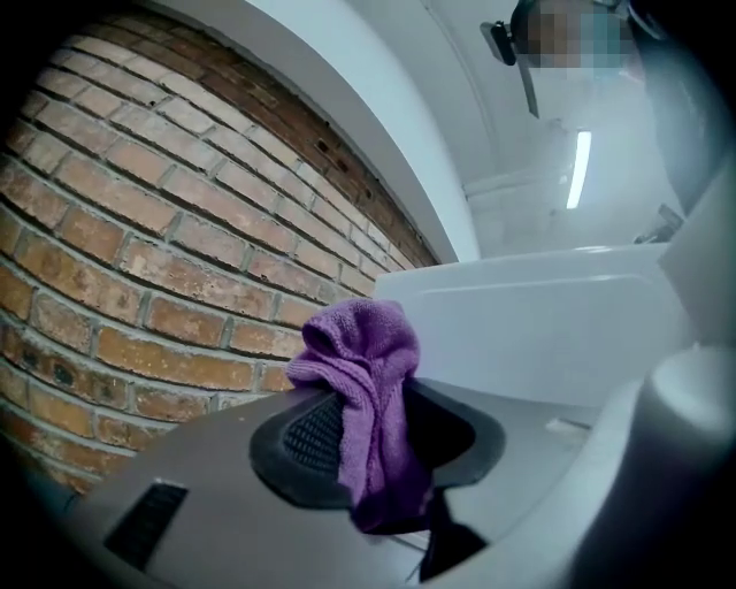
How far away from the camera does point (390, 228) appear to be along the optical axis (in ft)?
1.94

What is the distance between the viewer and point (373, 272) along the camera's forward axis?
0.50m

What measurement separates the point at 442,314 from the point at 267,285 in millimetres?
266

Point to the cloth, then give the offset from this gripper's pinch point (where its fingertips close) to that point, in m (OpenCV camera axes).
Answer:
[366, 396], offset (-0.011, -0.003, -0.031)

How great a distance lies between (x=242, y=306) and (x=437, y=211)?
682 mm

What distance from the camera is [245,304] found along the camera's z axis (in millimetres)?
233

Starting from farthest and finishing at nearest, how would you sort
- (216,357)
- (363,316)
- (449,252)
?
(449,252) > (216,357) > (363,316)

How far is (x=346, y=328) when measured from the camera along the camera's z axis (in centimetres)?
9.0

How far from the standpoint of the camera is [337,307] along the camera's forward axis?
0.09 meters

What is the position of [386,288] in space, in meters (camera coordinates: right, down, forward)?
(0.015, -0.006, 0.170)

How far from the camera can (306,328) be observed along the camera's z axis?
87mm

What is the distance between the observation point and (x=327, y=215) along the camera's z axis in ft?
1.22

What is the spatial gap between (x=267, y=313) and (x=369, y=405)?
0.25 m

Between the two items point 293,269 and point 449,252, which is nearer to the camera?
point 293,269

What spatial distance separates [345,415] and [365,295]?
1.279ft

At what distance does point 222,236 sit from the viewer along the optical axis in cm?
20.6

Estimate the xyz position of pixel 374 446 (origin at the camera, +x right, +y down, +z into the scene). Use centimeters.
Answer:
(0.2, 8.7, 8.0)

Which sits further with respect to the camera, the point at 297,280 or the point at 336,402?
the point at 297,280
